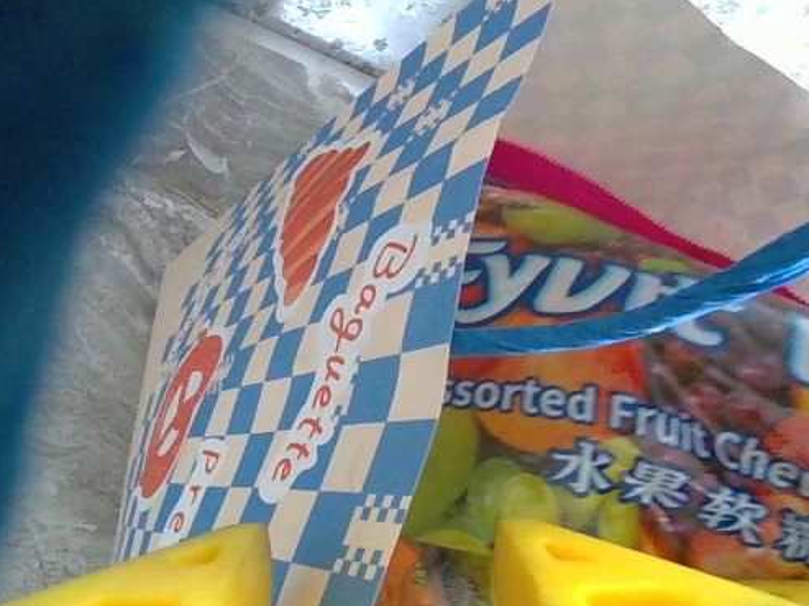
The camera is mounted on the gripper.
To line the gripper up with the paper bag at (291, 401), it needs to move 1.9 cm left.
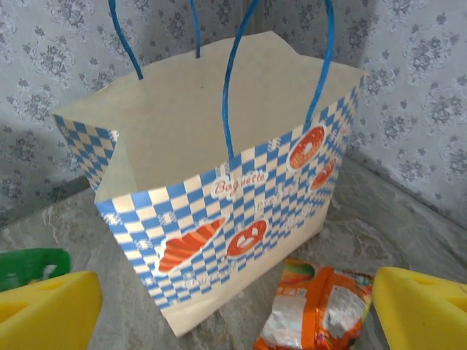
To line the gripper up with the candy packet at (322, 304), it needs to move 10.3 cm right.
